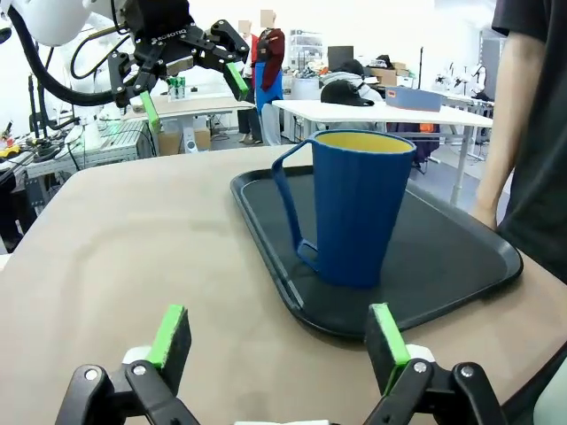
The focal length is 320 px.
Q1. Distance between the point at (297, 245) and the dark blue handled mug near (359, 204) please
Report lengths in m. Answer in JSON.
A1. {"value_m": 0.09}

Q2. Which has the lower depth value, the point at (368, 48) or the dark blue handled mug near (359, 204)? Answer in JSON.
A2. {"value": "dark blue handled mug near (359, 204)"}

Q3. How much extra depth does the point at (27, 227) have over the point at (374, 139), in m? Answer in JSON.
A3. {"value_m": 1.46}

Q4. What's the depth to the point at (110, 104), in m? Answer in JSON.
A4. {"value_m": 1.98}

